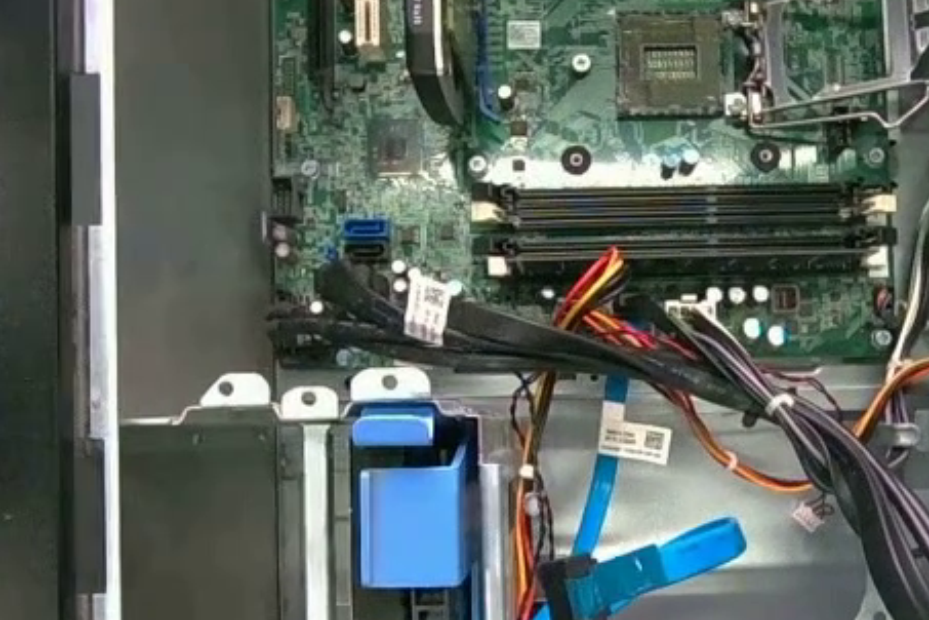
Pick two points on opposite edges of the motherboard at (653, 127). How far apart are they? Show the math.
Real span ≈ 24.5 cm
Edges: (273, 120), (892, 132)
Apparent span = √((892 - 273)² + (132 - 120)²) = 619 px
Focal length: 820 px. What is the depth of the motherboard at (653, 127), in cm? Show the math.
Distance from the camera = focal length · real span / apparent span = 820 · 24.5 / 619 = 32.5 cm
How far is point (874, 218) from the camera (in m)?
0.32
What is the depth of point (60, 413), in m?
0.16
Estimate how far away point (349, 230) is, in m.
0.32
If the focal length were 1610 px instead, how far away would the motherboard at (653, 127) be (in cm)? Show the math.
Distance from the camera = focal length · real span / apparent span = 1610 · 24.5 / 619 = 63.7 cm
